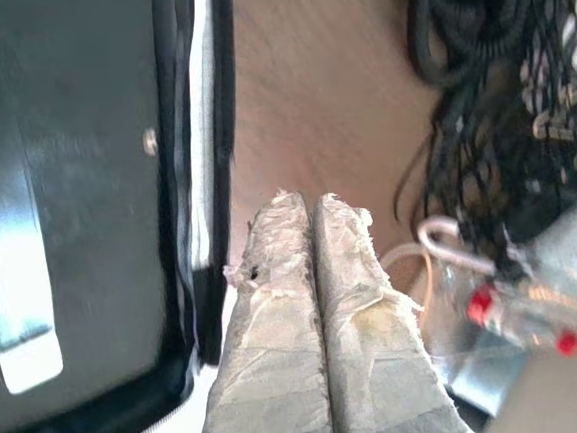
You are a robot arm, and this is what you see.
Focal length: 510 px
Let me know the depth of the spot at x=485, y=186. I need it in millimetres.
779 millimetres.
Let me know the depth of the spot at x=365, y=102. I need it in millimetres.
549 millimetres.
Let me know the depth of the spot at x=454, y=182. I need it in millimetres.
726 millimetres.
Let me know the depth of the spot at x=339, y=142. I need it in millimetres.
548 millimetres.
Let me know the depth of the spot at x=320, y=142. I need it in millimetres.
522 millimetres.
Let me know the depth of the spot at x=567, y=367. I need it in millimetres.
735 millimetres.
